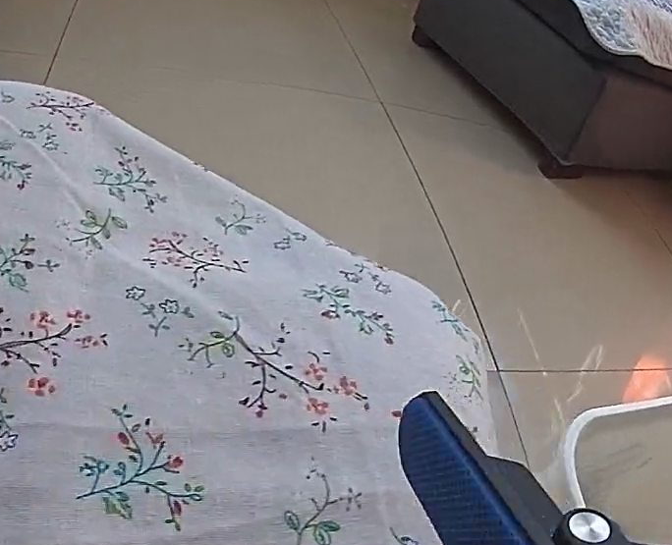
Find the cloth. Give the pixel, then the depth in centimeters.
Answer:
(58,280), 26.6 centimeters

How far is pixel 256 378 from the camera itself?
0.859 ft

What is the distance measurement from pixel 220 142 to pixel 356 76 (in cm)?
41.5

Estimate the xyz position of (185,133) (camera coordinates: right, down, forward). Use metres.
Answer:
(-0.214, -0.202, 0.841)

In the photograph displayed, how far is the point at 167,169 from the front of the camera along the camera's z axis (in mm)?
374

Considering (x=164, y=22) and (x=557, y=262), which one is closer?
(x=557, y=262)

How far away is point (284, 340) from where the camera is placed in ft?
0.933

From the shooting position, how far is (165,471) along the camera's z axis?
21.7 cm

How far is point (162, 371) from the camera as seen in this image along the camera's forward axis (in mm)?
250

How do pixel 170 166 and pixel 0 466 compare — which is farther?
pixel 170 166

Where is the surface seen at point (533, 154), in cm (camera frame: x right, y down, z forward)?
(40.7, -22.3, 116.0)

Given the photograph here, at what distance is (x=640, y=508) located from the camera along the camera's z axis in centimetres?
44.3

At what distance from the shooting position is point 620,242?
1.042m

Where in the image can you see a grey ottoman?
(580,53)

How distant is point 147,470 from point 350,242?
59.2 centimetres

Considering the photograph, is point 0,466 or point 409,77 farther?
point 409,77

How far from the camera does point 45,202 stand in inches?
11.69

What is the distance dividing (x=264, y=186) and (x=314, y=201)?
0.072 metres

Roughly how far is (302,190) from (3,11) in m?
0.707
